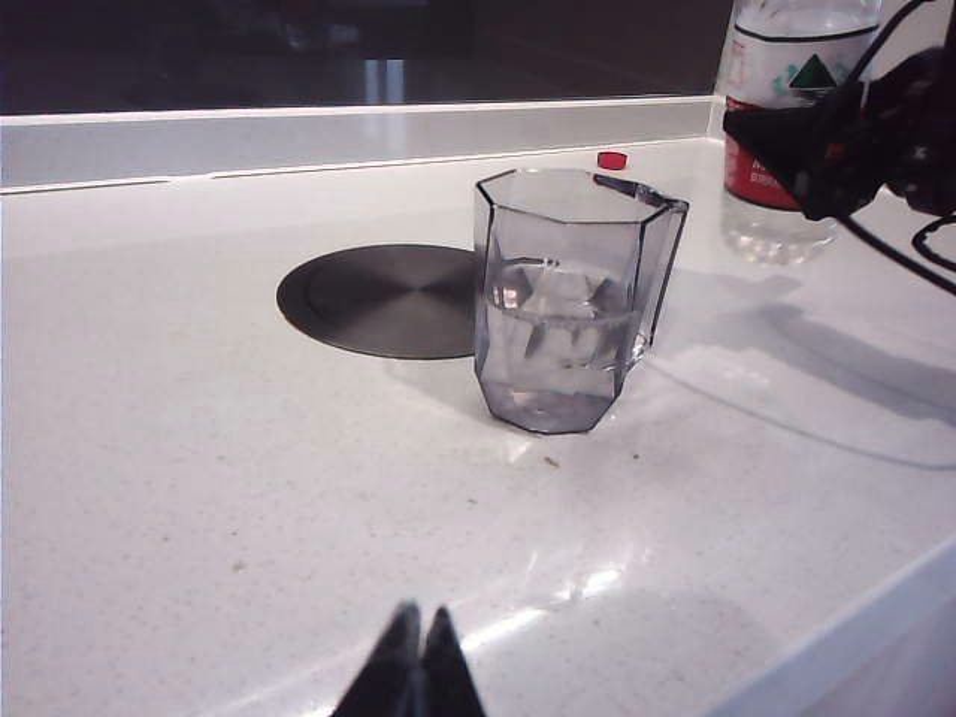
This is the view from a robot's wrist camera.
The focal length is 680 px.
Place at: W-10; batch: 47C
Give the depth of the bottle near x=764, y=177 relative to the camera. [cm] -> Looks like 36.8cm.
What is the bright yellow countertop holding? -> The countertop is white, not yellow.
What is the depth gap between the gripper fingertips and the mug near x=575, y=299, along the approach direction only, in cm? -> 18.4cm or so.
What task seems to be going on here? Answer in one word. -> Pouring
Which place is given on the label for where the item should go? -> W-10
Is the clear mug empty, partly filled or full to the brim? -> The mug is partly filled with clear liquid.
